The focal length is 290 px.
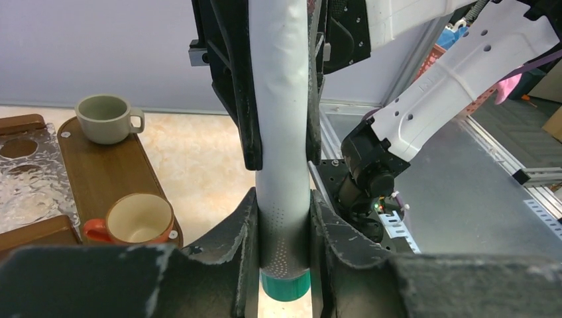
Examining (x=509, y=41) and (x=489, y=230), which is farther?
(x=489, y=230)

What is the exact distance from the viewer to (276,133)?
0.323 feet

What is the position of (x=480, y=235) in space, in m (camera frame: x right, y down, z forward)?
(0.356, 0.139, 0.517)

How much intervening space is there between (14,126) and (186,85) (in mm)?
308

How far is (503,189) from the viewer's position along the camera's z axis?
0.635 meters

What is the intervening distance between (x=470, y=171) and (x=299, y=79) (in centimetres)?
70.7

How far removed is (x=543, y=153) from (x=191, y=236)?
125.60 inches

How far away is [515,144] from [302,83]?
3.119 meters

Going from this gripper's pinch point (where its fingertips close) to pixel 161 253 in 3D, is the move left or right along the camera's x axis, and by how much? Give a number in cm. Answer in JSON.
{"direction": "left", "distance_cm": 1.6}

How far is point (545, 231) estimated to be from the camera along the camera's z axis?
568 millimetres

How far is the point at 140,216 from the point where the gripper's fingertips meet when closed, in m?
0.215

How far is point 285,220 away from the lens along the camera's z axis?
0.112m

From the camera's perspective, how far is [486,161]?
0.705m

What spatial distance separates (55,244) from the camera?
0.276 metres

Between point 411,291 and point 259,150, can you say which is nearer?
point 411,291

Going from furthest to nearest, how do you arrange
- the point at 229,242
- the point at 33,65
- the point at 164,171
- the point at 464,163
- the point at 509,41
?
1. the point at 464,163
2. the point at 33,65
3. the point at 164,171
4. the point at 509,41
5. the point at 229,242

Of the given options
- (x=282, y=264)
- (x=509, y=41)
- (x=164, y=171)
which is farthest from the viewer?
(x=164, y=171)

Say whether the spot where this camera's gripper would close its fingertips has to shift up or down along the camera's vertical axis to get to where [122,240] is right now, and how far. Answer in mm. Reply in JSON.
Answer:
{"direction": "down", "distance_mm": 60}

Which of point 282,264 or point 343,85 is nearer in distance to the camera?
point 282,264

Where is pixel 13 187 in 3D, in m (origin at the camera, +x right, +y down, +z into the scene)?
(-0.287, 0.030, 0.299)

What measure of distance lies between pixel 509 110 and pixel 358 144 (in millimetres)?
3530

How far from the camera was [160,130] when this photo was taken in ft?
1.662

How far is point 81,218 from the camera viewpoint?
0.328 m

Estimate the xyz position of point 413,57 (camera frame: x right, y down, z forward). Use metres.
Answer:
(0.303, -0.238, 0.671)

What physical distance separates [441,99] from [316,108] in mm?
284

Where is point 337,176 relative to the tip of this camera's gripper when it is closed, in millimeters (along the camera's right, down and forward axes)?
(95, 13, 373)

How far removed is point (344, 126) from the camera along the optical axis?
666mm
